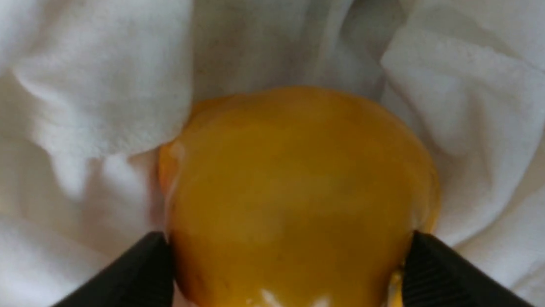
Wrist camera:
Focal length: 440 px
(1) What depth does the camera see the surface at (364, 55) at? (Unit: cm)
Solution: 15
(2) What depth does the camera see the surface at (105, 160) at? (Unit: cm)
Solution: 13
(3) What depth does the camera see the surface at (67, 42) at? (Unit: cm)
Solution: 10
(4) What depth does the camera see the surface at (537, 136) at? (Unit: cm)
Solution: 12
(5) What depth does the camera see the surface at (328, 76) at? (Unit: cm)
Solution: 15
(6) What depth does the camera see the surface at (524, 303) at? (Unit: cm)
Solution: 8
